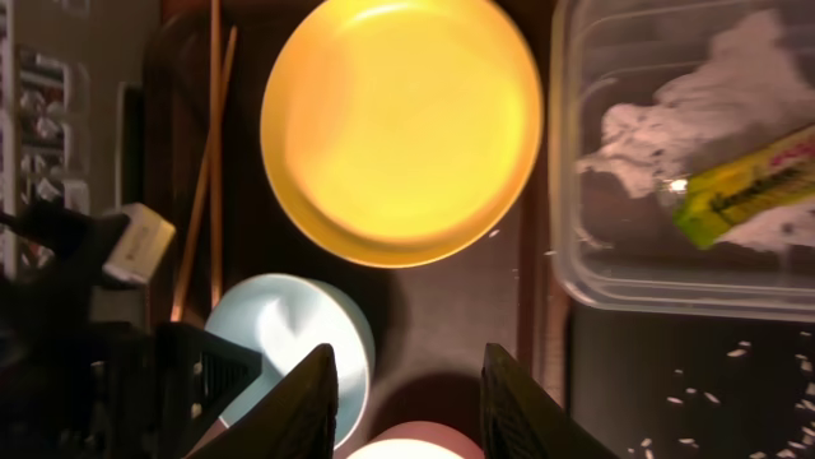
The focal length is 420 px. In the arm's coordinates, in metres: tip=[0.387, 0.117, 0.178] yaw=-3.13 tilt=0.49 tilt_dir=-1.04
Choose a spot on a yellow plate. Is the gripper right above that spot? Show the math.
Yellow plate: at (400, 116)
Where the gripper would land: (477, 280)
Error right in the image: about -0.050 m
Error up in the image: about 0.109 m
Image right, in the arm's axes = (cos(yaw), sin(yaw)) = (cos(-3.13), sin(-3.13)) = (-1.000, -0.012)
Image up, in the arm's axes = (-sin(yaw), cos(yaw)) = (0.012, -1.000)
Move = error right * image right + error up * image up = -0.050 * (-1.000, -0.012) + 0.109 * (0.012, -1.000) = (0.051, -0.108) m
Goal = tip + move = (0.387, 0.117) + (0.051, -0.108) = (0.438, 0.009) m
Length of the move = sqrt(0.051^2 + (-0.108)^2) = 0.119 m
Lined up (within 0.02 m)? 0.119 >= 0.02, so no
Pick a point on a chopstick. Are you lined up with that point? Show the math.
Chopstick: at (182, 286)
Where the gripper would land: (477, 280)
Error right in the image: about -0.231 m
Error up in the image: about -0.012 m
Image right, in the arm's axes = (cos(yaw), sin(yaw)) = (cos(-3.13), sin(-3.13)) = (-1.000, -0.012)
Image up, in the arm's axes = (-sin(yaw), cos(yaw)) = (0.012, -1.000)
Move = error right * image right + error up * image up = -0.231 * (-1.000, -0.012) + (-0.012) * (0.012, -1.000) = (0.231, 0.015) m
Goal = tip + move = (0.387, 0.117) + (0.231, 0.015) = (0.618, 0.132) m
Length of the move = sqrt(0.231^2 + 0.015^2) = 0.231 m
Lined up (within 0.02 m)? 0.231 >= 0.02, so no
